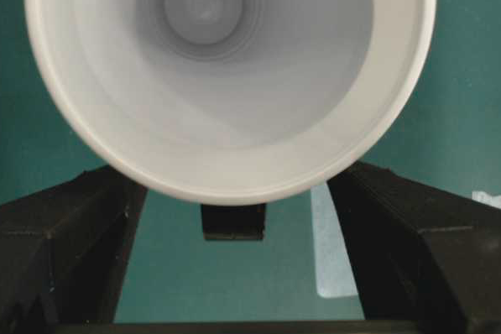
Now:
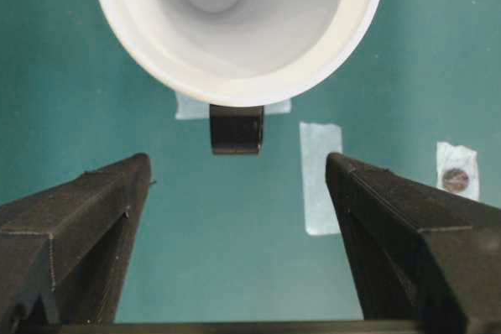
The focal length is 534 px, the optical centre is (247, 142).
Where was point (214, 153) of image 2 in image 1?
[207, 239]
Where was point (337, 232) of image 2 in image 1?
[353, 293]
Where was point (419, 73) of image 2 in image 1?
[451, 111]
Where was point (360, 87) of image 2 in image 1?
hidden
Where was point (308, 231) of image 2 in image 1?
[320, 292]
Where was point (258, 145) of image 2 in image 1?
[263, 232]
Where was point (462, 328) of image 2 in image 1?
on the gripper
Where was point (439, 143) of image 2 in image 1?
[474, 193]
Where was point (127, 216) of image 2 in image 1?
on the gripper
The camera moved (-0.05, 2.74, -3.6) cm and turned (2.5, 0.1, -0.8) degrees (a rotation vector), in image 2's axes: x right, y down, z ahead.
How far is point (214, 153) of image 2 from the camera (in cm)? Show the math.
Match in image 1: (207, 239)
Lens distortion: small
Without the rotation = (207, 239) rotated by (-2.5, -0.1, 0.8) degrees = (204, 263)
Disparity in y = 263 − 153 = 110 px
Pixels from centre = 263 − 142 = 121 px
Depth = (focal length × move down − pixels from centre × move ahead) / disparity = (534 × 2.74 − 121 × (-3.6)) / 110 = (1463.16 − (-435.6)) / 110 = 1898.76 / 110 = 17.3 cm
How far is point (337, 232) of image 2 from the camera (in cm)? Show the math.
Match in image 1: (353, 293)
Lens distortion: small
Without the rotation = (353, 293) rotated by (-2.5, -0.1, 0.8) degrees = (351, 320)
Disparity in y = 320 − 232 = 88 px
Pixels from centre = 320 − 142 = 178 px
Depth = (focal length × move down − pixels from centre × move ahead) / disparity = (534 × 2.74 − 178 × (-3.6)) / 88 = (1463.16 − (-640.8)) / 88 = 2103.96 / 88 = 23.9 cm
